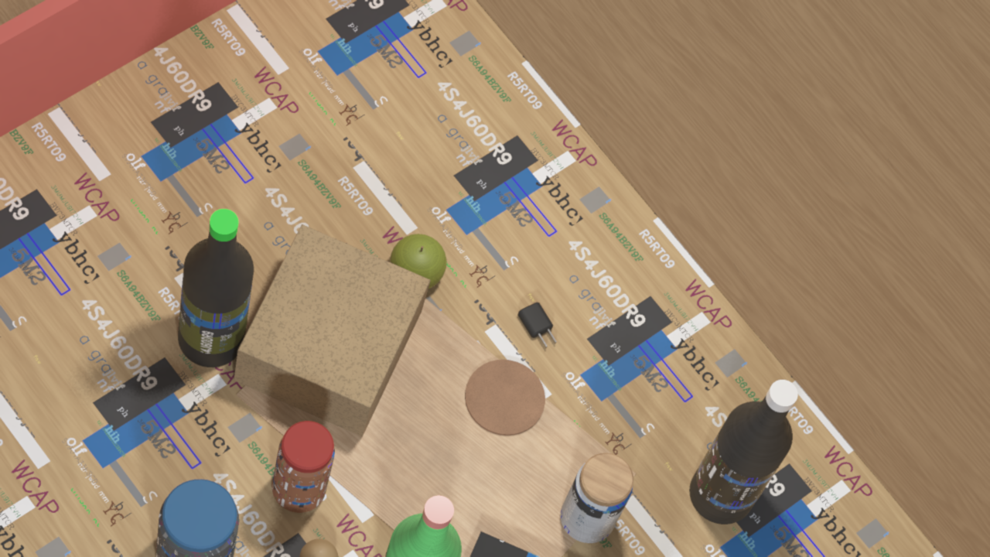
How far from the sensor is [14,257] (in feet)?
10.101

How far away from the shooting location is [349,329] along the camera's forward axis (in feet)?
9.846

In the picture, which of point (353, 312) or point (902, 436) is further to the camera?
point (902, 436)

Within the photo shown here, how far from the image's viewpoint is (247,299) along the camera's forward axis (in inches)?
115.49

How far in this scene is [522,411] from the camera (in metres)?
3.081

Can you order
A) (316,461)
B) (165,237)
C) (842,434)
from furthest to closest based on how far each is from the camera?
(842,434), (165,237), (316,461)

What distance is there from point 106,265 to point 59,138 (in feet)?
0.569

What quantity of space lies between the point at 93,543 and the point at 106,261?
34.4 centimetres

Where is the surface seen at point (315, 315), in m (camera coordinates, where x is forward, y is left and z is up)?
(3.003, 0.201, -0.041)

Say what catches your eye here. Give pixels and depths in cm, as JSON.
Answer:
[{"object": "box", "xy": [331, 329], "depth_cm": 299.8}, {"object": "jar", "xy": [198, 521], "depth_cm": 283.3}]

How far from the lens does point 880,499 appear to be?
10.183ft

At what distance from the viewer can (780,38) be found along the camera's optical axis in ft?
14.455

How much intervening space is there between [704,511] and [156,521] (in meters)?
0.618

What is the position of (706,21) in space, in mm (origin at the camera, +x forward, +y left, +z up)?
(4399, -347, 422)

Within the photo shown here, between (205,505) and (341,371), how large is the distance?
0.776 ft

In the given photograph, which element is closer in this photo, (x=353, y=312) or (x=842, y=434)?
(x=353, y=312)

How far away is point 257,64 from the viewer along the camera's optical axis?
3.230m

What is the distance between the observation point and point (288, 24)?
3260 millimetres
